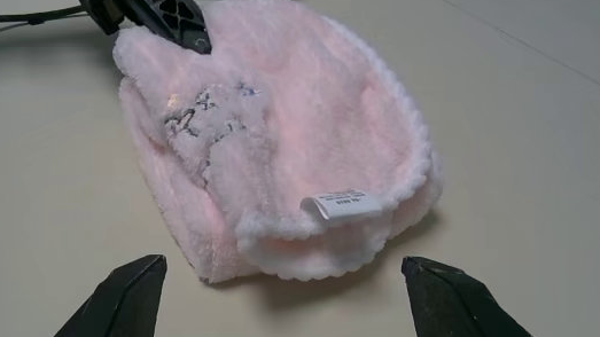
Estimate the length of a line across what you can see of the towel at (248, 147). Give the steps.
Real size ≈ 14.9 cm
Edges: (145, 181), (409, 96)
Size in pixels = √((409 - 145)² + (181 - 96)²) = 277 px
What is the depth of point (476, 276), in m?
0.224
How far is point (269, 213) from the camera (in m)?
0.192
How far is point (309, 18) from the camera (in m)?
0.267
